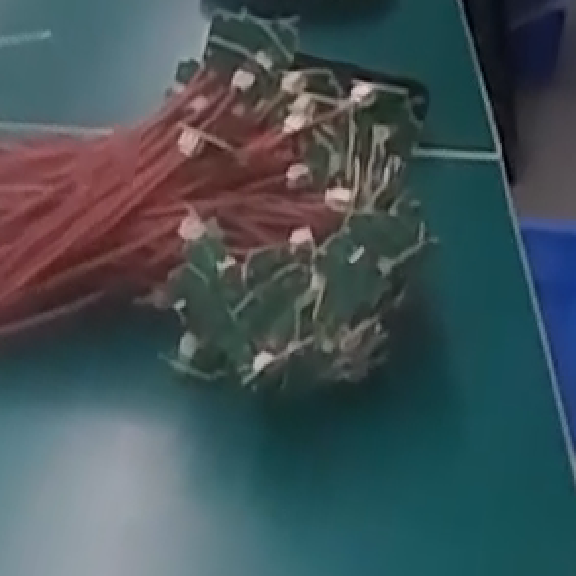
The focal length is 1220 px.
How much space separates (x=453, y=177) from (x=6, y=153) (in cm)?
22.4

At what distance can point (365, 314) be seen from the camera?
47.2cm

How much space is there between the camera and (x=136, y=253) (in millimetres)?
482

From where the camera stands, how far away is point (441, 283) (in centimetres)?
50.4

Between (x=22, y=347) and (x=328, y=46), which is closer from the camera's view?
(x=22, y=347)

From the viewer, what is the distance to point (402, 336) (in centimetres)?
49.9

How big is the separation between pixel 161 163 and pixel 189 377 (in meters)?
0.09

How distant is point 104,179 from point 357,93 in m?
0.11

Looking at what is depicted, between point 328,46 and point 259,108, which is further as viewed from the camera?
point 328,46

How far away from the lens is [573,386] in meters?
0.97

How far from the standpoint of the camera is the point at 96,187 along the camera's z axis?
0.49 meters

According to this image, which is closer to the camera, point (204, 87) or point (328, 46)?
point (204, 87)

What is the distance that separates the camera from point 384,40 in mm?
887

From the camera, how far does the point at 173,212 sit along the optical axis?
18.95 inches

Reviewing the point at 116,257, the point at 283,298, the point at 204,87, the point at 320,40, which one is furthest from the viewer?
the point at 320,40

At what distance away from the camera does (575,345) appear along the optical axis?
957mm

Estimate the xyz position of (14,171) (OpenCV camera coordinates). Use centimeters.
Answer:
(-11.0, -4.7, 49.4)

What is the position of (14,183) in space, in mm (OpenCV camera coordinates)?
(-109, -42, 490)

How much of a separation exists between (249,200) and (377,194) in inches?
2.00

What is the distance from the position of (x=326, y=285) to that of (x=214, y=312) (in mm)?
43

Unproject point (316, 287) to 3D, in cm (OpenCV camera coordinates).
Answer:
(1.0, 0.0, 44.6)

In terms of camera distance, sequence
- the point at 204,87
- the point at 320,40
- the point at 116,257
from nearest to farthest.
the point at 116,257 < the point at 204,87 < the point at 320,40

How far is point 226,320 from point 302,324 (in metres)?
0.03
